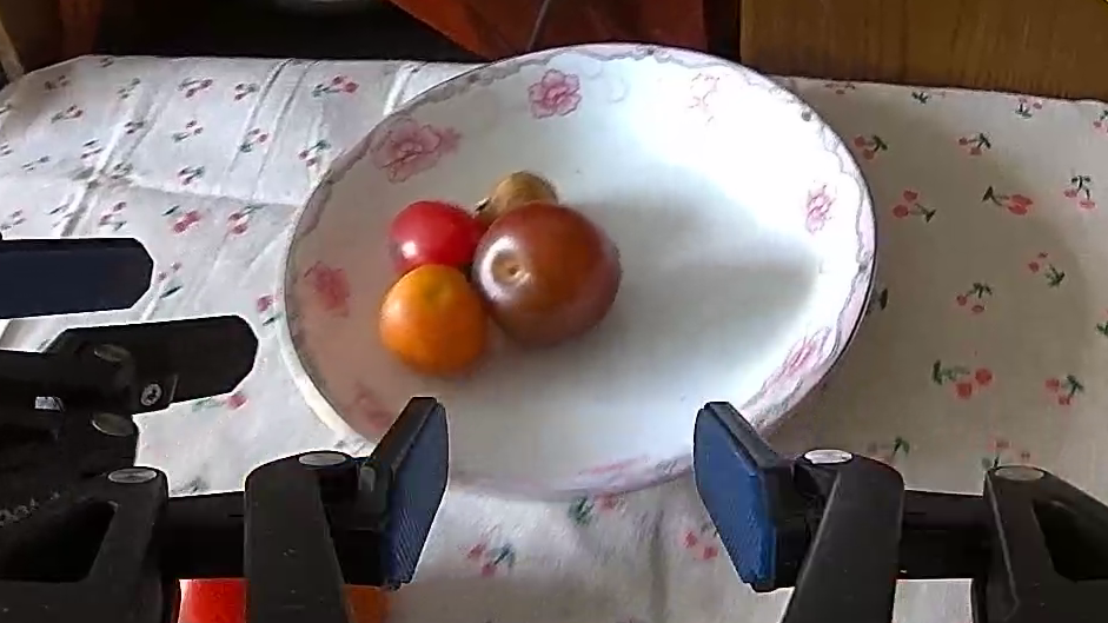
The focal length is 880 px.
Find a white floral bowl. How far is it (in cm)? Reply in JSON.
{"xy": [729, 199], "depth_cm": 27.4}
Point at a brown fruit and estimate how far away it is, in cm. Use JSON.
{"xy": [545, 273], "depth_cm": 22.9}
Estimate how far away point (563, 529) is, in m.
0.213
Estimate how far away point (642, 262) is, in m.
0.266
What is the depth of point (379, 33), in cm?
40.9
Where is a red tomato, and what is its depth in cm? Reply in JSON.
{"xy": [428, 231], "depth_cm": 25.4}
